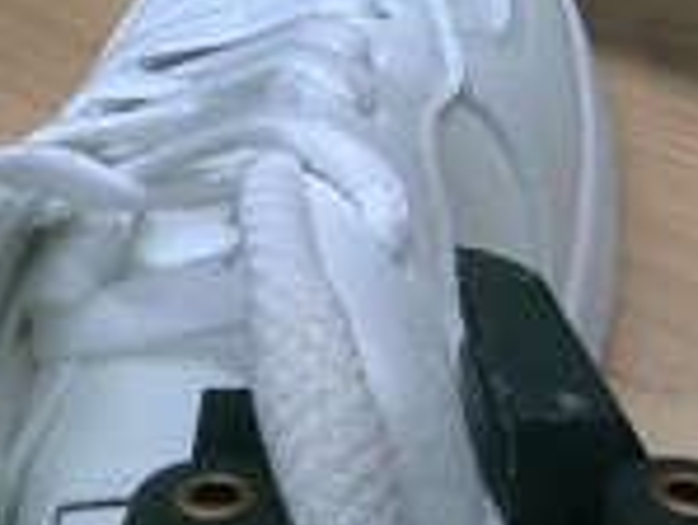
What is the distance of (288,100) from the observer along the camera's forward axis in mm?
123

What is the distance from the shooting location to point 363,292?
84mm

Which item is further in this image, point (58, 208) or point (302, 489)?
point (58, 208)

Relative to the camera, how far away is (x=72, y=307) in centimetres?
12.2

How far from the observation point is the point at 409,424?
79 mm

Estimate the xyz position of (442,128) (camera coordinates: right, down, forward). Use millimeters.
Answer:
(12, -17, 134)

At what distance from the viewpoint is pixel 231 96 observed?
0.128 metres

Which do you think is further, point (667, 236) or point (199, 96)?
point (667, 236)

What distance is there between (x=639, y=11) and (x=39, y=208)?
0.156m

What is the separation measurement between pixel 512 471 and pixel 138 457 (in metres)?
0.047

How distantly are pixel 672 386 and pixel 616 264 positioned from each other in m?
0.026

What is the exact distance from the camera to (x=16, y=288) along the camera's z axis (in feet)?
0.412

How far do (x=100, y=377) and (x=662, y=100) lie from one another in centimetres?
14.4

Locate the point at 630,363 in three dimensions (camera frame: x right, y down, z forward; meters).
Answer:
(0.051, 0.018, 0.186)

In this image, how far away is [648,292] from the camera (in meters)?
0.193

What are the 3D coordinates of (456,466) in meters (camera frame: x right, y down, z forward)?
(0.008, 0.016, 0.079)

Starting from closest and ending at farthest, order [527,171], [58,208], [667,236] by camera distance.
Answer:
[58,208]
[527,171]
[667,236]

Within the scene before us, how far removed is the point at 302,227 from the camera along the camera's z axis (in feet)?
0.287

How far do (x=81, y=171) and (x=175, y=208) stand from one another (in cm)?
1.2

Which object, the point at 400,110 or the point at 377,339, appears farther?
the point at 400,110

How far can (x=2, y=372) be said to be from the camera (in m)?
0.121

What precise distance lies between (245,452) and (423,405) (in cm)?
1.5

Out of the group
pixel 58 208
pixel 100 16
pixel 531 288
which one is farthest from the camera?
pixel 100 16
